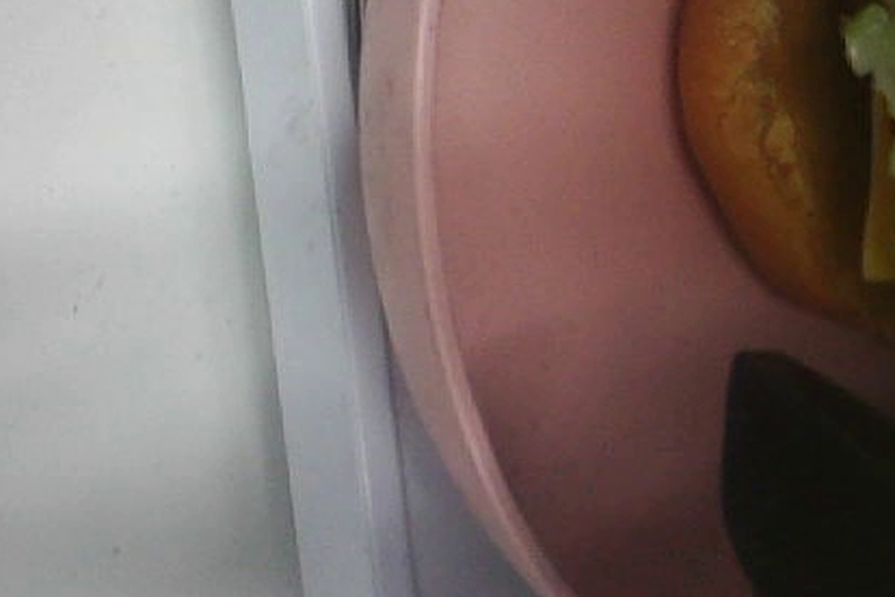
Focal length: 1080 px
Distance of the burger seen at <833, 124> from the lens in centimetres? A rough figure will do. 18 centimeters
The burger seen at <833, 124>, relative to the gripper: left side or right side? right
